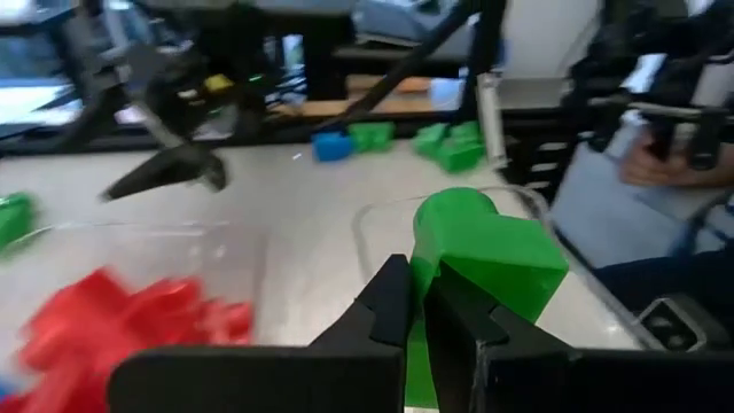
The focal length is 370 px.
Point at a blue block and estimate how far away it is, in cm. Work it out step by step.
Location: (333, 145)
Opposite edges: (314, 148), (354, 144)
Apparent size = √((354 − 314)² + (148 − 144)²) = 40 px
Real size ≈ 6.0 cm
Depth = focal length × real size ÷ apparent size = 370 × 6.0 ÷ 40 = 55.5 cm
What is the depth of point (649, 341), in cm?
32.5
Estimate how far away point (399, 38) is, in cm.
91.1
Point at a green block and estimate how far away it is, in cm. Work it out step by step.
Location: (371, 135)
Opposite edges: (351, 138), (393, 136)
Apparent size = √((393 − 351)² + (138 − 136)²) = 42 px
Real size ≈ 6.4 cm
Depth = focal length × real size ÷ apparent size = 370 × 6.4 ÷ 42 = 56.4 cm
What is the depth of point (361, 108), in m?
0.59
